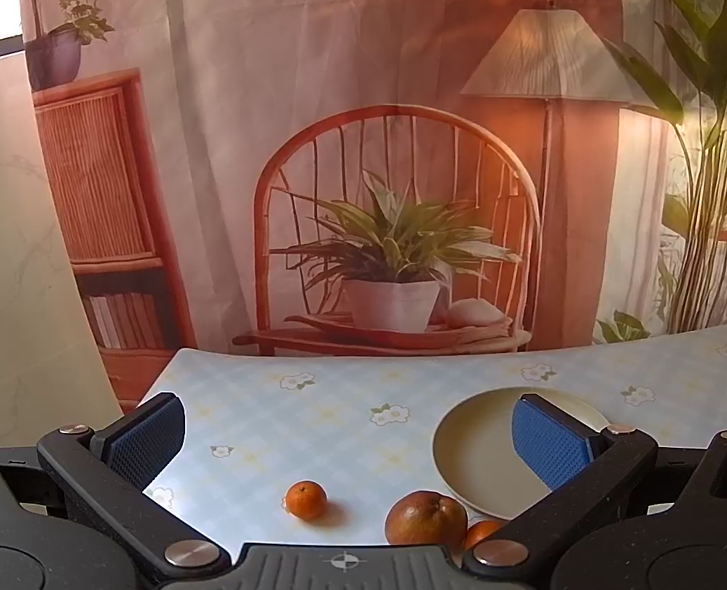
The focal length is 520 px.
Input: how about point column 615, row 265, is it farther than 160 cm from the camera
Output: no
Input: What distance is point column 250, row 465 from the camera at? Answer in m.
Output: 0.537 m, roughly.
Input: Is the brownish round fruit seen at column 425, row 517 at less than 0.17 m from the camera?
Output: no
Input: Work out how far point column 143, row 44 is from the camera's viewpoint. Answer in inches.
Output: Approximately 23.6 in.
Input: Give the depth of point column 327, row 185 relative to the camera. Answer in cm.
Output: Looks like 69.6 cm.
